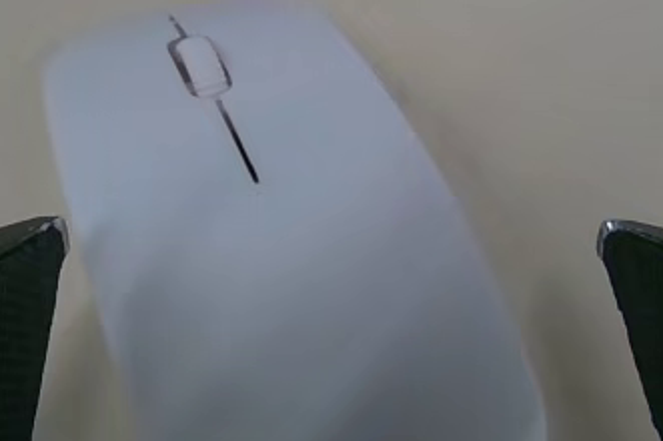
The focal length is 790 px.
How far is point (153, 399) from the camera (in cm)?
9.3
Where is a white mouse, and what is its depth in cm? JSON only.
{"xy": [315, 345], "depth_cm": 9.2}
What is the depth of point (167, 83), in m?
0.13
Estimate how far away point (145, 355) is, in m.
0.10
